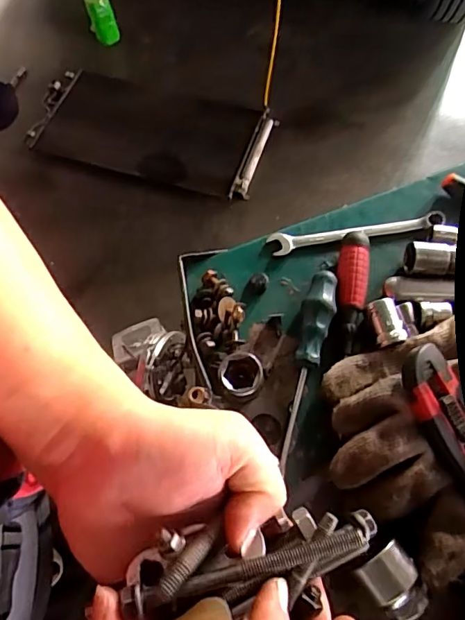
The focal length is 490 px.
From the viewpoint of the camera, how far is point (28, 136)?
5.181 feet

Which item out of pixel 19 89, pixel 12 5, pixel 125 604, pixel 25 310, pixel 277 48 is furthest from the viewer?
pixel 12 5

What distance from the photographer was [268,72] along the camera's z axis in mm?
1649

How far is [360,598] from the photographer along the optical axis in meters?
0.344

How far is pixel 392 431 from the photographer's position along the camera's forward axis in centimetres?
33.2

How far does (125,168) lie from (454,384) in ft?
4.501

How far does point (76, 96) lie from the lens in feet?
5.464

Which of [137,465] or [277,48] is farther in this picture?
[277,48]

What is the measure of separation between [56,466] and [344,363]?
241 millimetres

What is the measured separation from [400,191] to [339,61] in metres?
1.399

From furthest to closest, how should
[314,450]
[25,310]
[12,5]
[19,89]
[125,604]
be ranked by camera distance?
1. [12,5]
2. [19,89]
3. [314,450]
4. [25,310]
5. [125,604]

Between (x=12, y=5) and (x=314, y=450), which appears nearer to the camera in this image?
(x=314, y=450)

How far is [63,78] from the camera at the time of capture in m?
1.690

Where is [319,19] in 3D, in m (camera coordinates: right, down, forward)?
(0.277, -0.926, 1.543)

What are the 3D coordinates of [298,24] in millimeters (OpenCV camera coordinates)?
(210, -913, 1551)

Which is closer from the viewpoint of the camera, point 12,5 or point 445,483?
point 445,483

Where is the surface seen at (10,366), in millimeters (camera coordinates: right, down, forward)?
(-105, 27, 230)

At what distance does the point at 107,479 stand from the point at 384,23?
1756 mm

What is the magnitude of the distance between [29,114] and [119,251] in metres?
0.673

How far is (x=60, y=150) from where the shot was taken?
5.292 feet

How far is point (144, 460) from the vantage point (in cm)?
21.2

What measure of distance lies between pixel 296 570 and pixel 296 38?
67.07 inches

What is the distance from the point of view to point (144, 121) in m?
1.666
